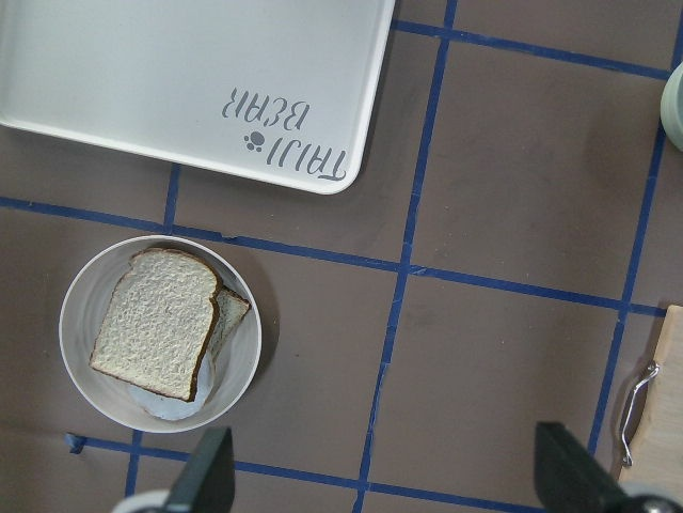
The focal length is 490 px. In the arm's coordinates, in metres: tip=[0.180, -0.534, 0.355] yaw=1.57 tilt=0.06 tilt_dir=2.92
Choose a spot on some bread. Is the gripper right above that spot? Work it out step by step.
Bread: at (162, 312)
Going straight down, the gripper lands at: (352, 301)
Offset right in the picture ≈ -0.185 m
Offset up in the picture ≈ -0.004 m
Picture right, in the arm's axes = (cos(yaw), sin(yaw)) = (cos(1.57), sin(1.57)) = (0.001, 1.000)
Picture up, in the arm's axes = (-sin(yaw), cos(yaw)) = (-1.000, 0.001)
Move = offset right · picture right + offset up · picture up = -0.185 · (0.001, 1.000) + (-0.004) · (-1.000, 0.001) = (0.004, -0.185) m
New position = tip + move = (0.180, -0.534) + (0.004, -0.185) = (0.184, -0.719) m
Distance to move = √(0.004² + (-0.185)²) = 0.185 m
Lined up (within 0.02 m)? 0.185 ≥ 0.02, so no
